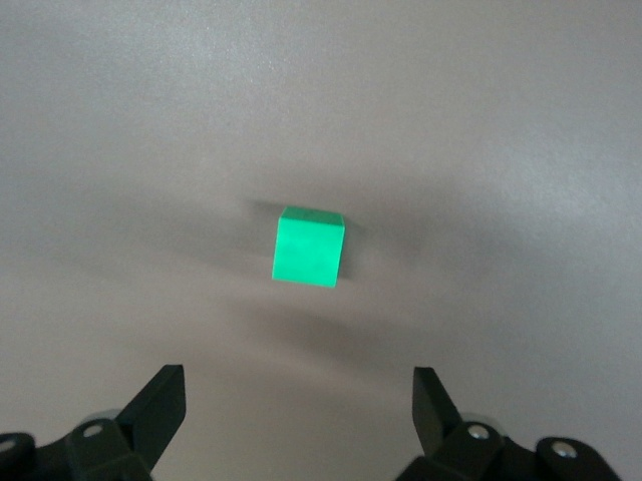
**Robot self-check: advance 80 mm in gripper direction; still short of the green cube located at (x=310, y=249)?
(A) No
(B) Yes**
A

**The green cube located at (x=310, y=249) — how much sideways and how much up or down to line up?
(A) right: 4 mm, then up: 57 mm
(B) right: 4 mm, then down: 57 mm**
A

